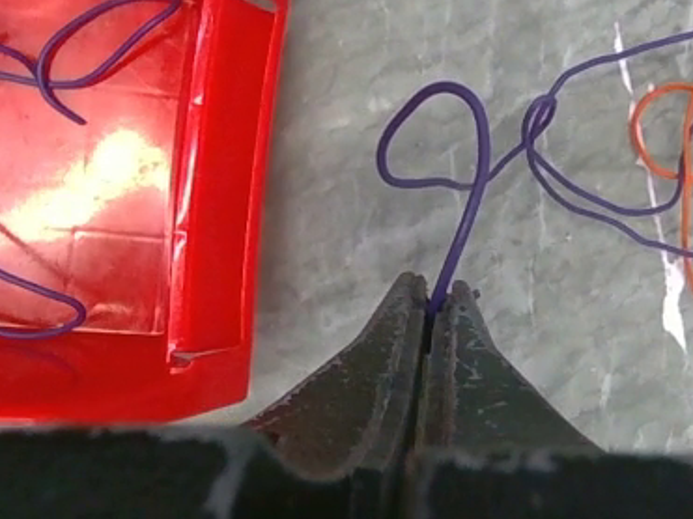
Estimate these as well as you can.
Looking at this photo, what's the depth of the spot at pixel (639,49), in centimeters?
25.9
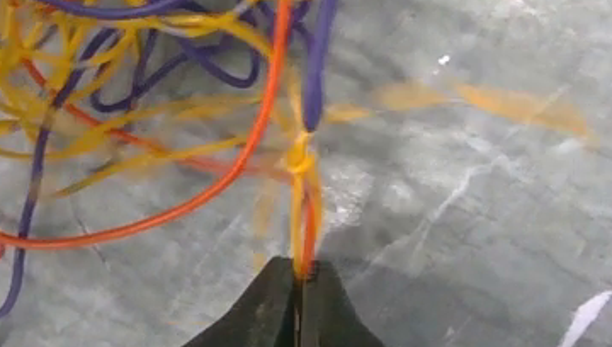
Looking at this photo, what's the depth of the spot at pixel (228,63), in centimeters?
16.1
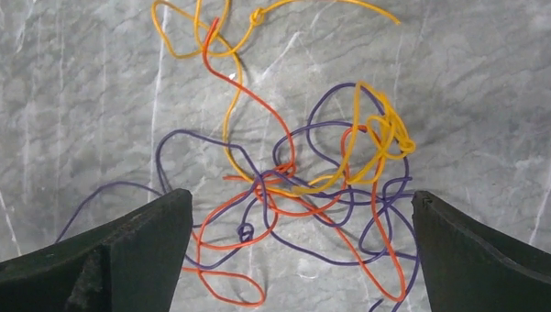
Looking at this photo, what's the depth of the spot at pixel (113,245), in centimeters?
9.6
